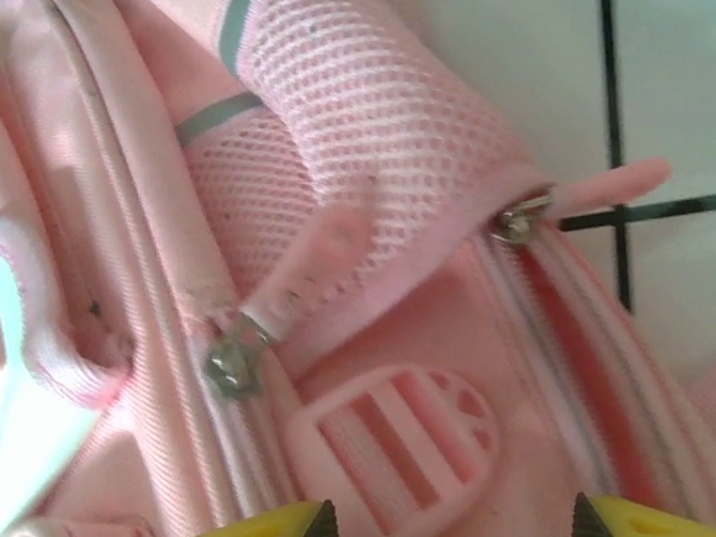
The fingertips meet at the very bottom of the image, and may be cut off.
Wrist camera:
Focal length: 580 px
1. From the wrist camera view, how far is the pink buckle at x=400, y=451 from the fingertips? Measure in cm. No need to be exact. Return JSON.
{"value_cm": 2}
